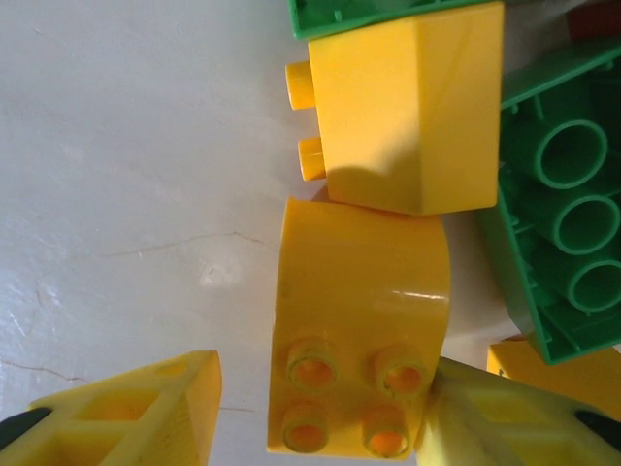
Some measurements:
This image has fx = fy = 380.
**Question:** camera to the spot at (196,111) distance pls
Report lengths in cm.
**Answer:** 9.0cm

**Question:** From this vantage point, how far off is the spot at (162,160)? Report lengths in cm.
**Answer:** 9.5cm

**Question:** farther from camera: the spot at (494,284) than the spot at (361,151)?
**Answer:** Yes

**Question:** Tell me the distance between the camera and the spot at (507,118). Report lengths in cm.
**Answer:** 7.7cm

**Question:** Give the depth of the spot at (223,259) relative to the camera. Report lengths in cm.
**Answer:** 10.6cm

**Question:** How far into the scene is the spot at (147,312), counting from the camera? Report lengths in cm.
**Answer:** 11.3cm

